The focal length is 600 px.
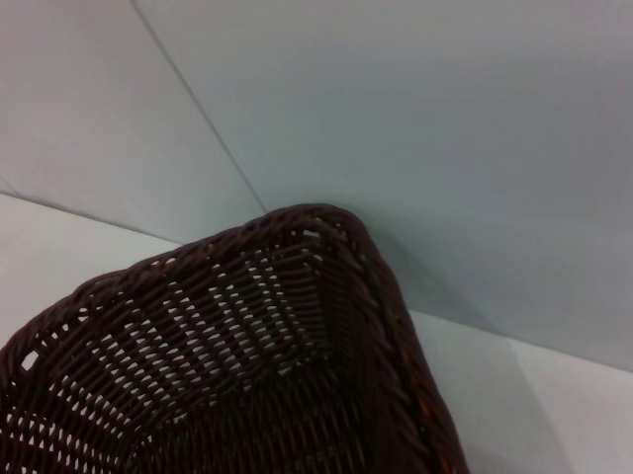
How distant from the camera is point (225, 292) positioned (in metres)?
0.345

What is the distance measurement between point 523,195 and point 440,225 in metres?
0.052

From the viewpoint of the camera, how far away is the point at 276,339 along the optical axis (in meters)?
0.374

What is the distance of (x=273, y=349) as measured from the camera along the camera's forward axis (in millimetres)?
378

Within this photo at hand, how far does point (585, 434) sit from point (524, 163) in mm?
164

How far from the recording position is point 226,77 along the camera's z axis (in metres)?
0.276

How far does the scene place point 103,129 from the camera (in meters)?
0.386

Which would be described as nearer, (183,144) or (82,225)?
(183,144)

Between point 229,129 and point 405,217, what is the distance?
0.331ft

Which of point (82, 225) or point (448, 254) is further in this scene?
point (82, 225)

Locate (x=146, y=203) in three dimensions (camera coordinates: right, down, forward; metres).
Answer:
(-0.133, -0.026, 0.454)

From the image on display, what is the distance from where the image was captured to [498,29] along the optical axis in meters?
0.193

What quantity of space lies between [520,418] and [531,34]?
8.54 inches

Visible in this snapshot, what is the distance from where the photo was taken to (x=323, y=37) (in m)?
0.229

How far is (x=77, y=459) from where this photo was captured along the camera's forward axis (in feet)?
1.147

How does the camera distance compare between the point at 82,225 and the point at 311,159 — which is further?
the point at 82,225

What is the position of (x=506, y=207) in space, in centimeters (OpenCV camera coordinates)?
(7.8, -1.3, 25.7)

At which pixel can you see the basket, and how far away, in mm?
(298,326), 369 mm
